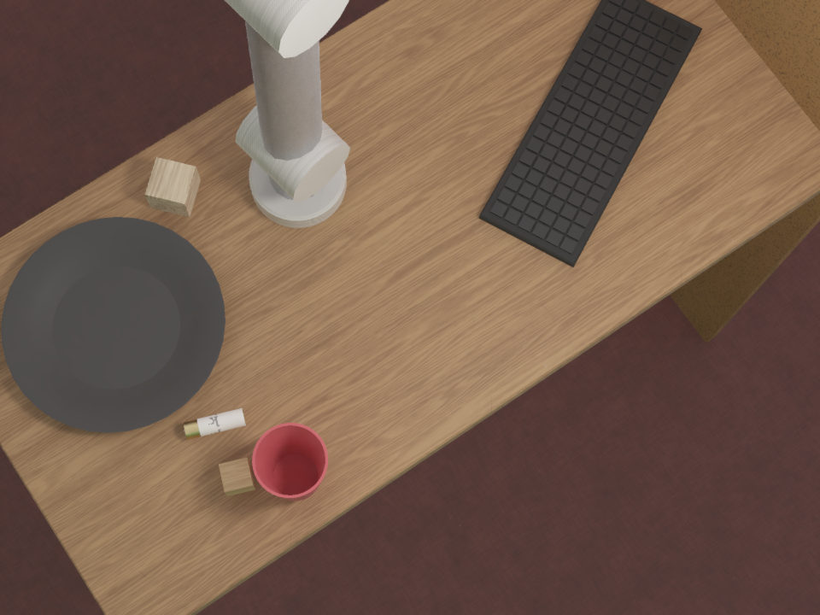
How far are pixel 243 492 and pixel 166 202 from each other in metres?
0.358

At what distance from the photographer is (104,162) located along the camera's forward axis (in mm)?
2708

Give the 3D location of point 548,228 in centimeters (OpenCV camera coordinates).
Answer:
(16.8, -9.6, 176.6)

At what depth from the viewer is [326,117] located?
1817 mm

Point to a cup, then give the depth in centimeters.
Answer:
(290, 461), 169.7 centimeters

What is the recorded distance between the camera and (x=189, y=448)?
1.703m

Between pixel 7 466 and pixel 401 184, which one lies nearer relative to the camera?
pixel 401 184

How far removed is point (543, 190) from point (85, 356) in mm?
585

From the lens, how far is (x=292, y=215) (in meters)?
1.745

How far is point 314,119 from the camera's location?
5.098ft

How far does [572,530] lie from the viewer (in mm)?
2545

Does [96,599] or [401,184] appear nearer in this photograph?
[96,599]

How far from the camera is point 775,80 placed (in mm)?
1842

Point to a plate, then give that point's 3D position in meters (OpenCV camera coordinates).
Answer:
(113,325), at (-0.353, 0.021, 1.737)

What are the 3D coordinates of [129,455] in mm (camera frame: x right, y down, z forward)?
(-327, 173, 1699)

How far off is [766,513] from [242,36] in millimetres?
1309

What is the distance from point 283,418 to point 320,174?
290 millimetres

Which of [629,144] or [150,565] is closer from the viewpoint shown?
[150,565]

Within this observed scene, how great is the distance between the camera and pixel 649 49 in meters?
1.835
